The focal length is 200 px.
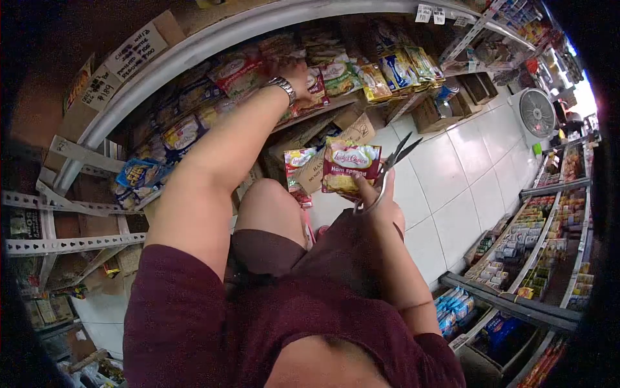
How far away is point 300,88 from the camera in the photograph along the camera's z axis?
352 mm

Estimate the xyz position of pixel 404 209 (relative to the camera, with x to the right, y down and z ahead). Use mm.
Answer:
(548, 102, 985)

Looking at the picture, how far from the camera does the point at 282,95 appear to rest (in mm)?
300

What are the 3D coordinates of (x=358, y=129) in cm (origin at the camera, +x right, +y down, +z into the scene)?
(17.0, -19.1, 58.3)

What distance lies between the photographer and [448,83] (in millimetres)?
726

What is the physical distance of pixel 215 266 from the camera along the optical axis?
0.197 metres

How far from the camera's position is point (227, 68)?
1.161 feet

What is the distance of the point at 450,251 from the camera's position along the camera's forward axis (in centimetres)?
90.1

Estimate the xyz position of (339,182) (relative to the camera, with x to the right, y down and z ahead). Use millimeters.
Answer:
(68, -16, 383)

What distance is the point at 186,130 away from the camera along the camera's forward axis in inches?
15.48

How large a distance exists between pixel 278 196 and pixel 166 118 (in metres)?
0.349

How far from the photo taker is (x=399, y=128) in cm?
98.5

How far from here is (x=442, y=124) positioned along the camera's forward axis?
3.091 feet
